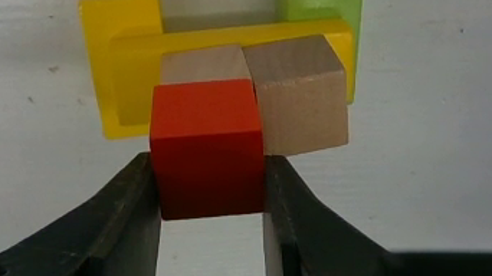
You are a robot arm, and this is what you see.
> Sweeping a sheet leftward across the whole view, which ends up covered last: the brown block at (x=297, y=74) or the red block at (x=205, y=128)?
the red block
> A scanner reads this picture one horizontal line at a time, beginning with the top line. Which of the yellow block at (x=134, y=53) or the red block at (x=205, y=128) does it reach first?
the yellow block
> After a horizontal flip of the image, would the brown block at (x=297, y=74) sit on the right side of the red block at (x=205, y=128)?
no
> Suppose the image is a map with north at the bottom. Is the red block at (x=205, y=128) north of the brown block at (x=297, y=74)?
yes
